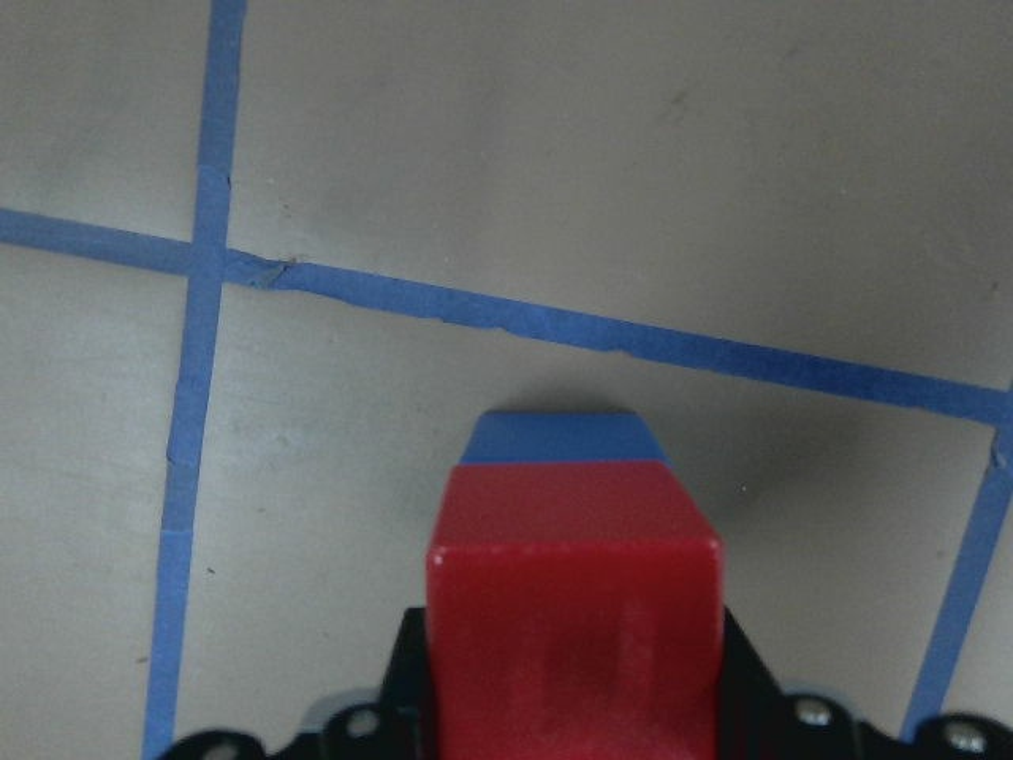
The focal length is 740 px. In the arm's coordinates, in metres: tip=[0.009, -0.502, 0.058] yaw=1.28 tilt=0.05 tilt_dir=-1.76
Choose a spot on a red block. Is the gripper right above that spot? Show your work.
Red block: at (575, 573)
Where the gripper would land: (563, 645)
Offset right in the picture ≈ 0.001 m
Offset up in the picture ≈ 0.027 m
Picture right, in the arm's axes = (cos(yaw), sin(yaw)) = (cos(1.28), sin(1.28)) = (0.287, 0.958)
Picture up, in the arm's axes = (-sin(yaw), cos(yaw)) = (-0.958, 0.287)
Move = offset right × picture right + offset up × picture up = 0.001 × (0.287, 0.958) + 0.027 × (-0.958, 0.287) = (-0.026, 0.009) m
Goal = tip + move = (0.009, -0.502) + (-0.026, 0.009) = (-0.017, -0.493) m
Length of the move = √((-0.026)² + 0.009²) = 0.028 m
Lined up (within 0.02 m)? 0.028 ≥ 0.02, so no
